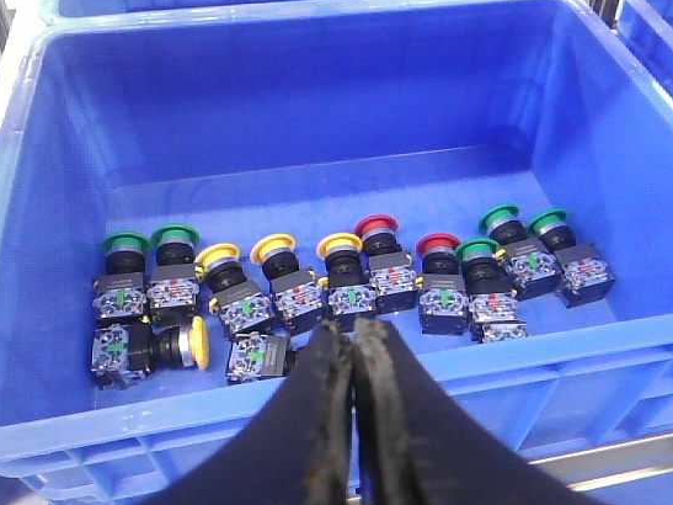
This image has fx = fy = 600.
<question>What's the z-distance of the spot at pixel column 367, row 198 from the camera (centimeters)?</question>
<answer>56.1</answer>
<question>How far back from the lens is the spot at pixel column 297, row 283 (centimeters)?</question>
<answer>46.7</answer>
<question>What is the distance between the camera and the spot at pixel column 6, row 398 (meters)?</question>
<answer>0.298</answer>
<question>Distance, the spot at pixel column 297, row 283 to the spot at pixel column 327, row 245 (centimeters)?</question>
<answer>4.8</answer>
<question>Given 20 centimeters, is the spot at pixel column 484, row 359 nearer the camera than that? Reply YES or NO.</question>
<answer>NO</answer>
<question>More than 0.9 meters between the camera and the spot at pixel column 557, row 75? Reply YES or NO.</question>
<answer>NO</answer>
